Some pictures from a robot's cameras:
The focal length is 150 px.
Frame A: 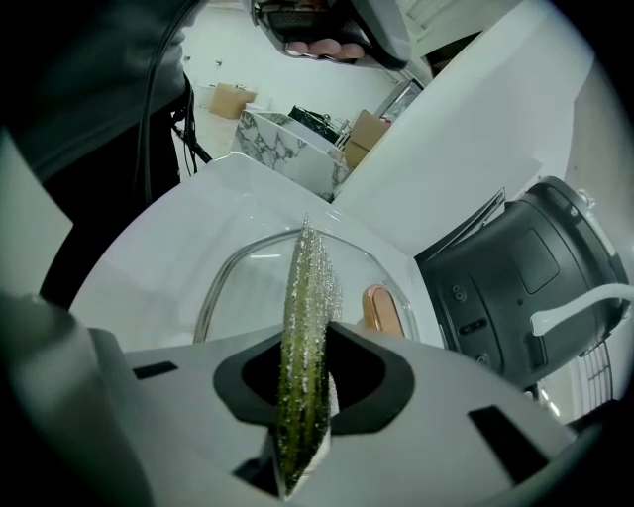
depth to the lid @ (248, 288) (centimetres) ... 14.8
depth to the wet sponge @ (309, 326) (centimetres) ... 7.3
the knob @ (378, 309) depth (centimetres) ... 11.9
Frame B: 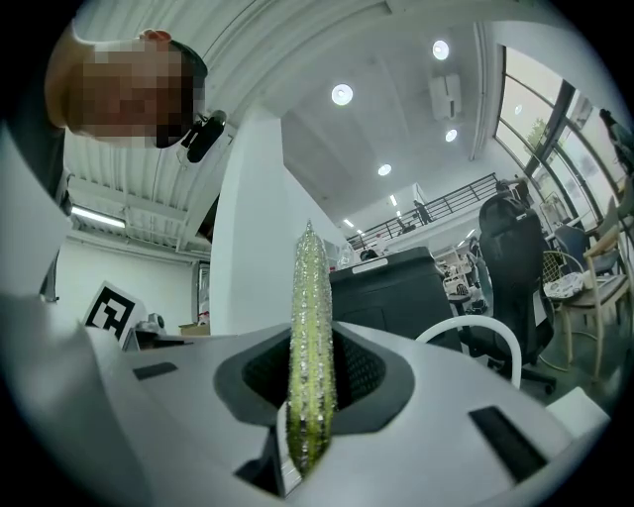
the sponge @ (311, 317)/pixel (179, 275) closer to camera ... sponge @ (311, 317)
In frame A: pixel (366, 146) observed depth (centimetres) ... 108.1
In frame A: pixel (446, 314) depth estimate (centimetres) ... 37.2
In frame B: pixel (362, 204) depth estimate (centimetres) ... 605.7
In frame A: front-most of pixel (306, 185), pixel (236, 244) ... pixel (236, 244)
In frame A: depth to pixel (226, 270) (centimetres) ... 14.0
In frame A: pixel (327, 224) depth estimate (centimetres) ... 25.8
